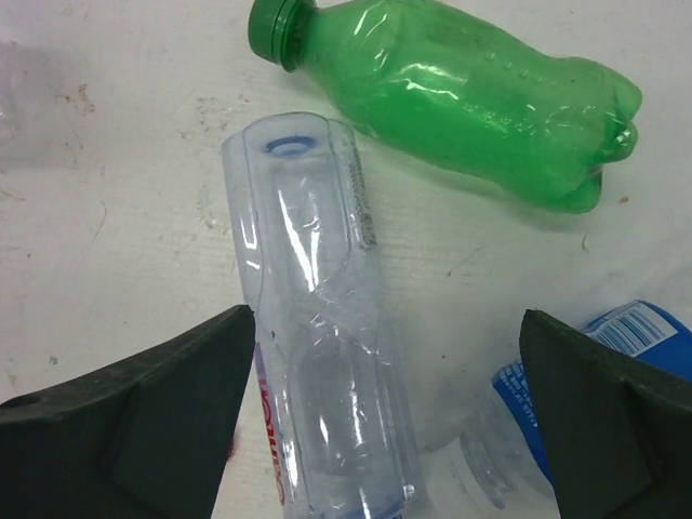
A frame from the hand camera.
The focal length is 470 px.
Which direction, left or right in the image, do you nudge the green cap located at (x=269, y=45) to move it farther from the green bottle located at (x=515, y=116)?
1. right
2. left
2. left
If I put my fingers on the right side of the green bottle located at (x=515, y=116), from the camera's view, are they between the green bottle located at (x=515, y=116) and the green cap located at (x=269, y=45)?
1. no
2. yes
1. no
